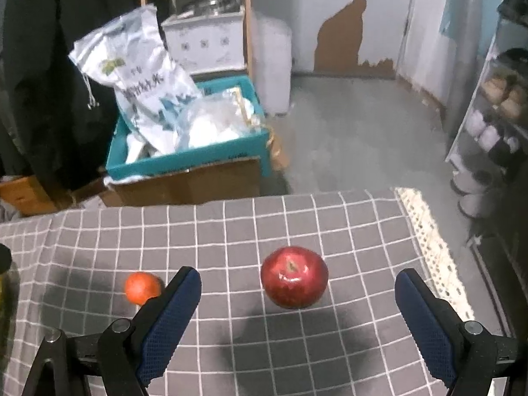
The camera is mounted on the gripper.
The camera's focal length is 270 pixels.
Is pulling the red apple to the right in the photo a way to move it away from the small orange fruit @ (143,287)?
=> yes
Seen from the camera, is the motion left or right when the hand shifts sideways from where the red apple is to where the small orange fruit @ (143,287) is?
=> left
